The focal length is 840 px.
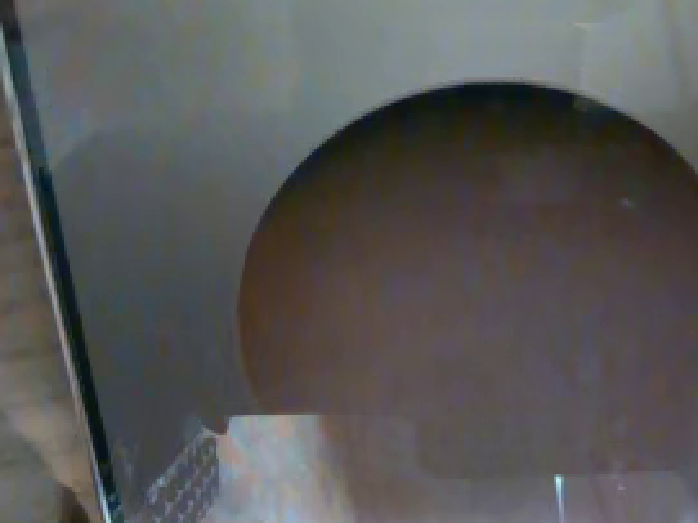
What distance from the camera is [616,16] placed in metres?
0.07

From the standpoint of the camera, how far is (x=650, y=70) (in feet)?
0.24

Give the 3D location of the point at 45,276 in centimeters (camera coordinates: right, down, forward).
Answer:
(-2.9, 0.2, 8.7)

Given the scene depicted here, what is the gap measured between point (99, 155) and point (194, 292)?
0.01 metres

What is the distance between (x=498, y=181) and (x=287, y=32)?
2.3cm

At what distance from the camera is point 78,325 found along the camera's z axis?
88 mm

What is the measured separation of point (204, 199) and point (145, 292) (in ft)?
0.04

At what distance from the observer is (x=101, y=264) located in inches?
3.35

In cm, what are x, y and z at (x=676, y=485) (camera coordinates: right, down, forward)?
(3.7, 2.5, 8.9)

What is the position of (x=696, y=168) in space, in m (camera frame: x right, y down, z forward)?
(0.033, -0.009, 0.076)

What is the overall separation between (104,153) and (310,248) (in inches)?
0.81

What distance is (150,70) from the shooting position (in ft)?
0.25

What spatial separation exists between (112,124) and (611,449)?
0.06m

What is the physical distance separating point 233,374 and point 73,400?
0.057 feet

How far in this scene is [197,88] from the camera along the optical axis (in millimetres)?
78

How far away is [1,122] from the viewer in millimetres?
81

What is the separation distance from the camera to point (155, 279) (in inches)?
3.35

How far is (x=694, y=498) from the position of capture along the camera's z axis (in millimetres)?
89
